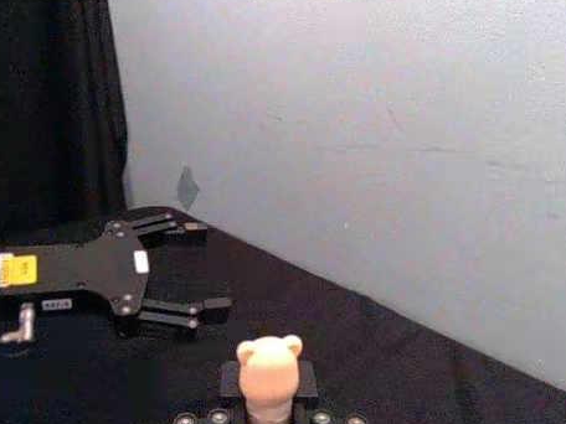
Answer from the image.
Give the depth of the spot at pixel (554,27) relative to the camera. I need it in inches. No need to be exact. Its depth is about 15 in.
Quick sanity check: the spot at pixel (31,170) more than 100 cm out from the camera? No.
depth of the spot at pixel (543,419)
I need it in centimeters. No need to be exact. 38 cm from the camera.
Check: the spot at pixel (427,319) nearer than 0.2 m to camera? No.
